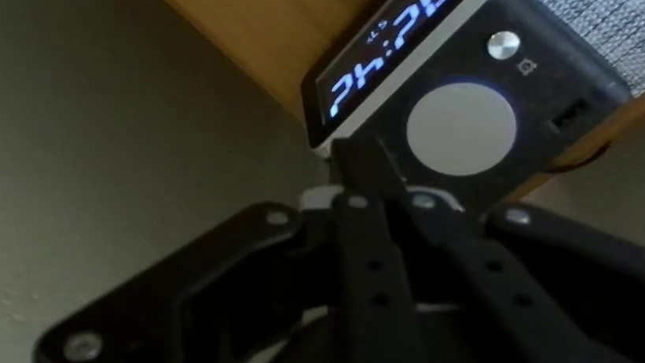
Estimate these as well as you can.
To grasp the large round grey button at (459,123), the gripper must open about 4 cm.
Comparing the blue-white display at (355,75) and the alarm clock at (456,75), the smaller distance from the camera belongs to the alarm clock.
